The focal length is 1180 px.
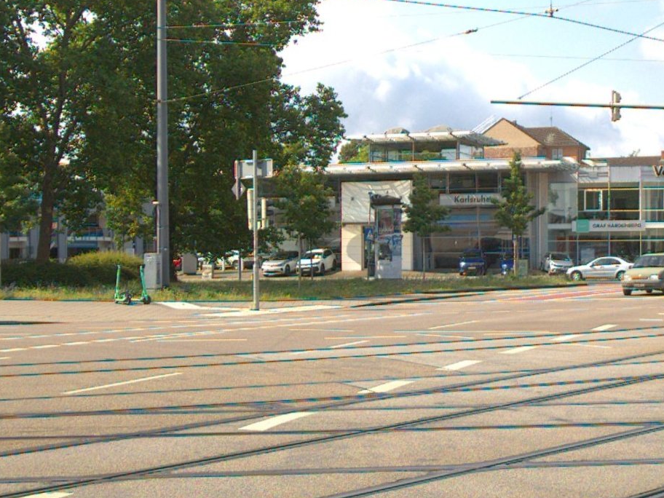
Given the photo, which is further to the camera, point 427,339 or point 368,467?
point 427,339

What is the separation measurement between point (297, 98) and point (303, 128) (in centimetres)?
259

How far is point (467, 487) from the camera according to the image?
304 inches

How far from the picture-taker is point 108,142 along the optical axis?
53.0 metres

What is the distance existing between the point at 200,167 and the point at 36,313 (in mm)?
22514

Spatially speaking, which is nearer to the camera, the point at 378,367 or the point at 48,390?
the point at 48,390

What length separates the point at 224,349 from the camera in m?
19.9

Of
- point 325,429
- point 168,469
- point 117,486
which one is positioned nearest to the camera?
point 117,486

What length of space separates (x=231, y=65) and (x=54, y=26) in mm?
9392

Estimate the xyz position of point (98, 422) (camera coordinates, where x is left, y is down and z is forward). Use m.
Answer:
(2.19, 1.55, 11.14)

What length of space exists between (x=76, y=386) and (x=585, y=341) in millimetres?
9463

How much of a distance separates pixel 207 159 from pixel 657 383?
44.4 meters

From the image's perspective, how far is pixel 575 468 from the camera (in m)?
8.22

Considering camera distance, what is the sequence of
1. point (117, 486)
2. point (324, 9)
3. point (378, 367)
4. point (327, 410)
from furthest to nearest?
point (324, 9), point (378, 367), point (327, 410), point (117, 486)

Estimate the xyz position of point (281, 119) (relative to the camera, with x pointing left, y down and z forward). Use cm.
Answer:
(256, -630, 5984)

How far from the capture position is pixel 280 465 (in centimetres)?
862

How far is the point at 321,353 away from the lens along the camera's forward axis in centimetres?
1900

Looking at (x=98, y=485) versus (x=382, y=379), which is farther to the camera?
(x=382, y=379)

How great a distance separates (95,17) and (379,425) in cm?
4843

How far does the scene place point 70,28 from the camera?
55.6 meters

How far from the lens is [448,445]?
9.54 meters

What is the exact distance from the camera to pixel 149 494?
25.7 ft

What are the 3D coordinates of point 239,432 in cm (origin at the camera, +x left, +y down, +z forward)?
(80, 153, 1037)
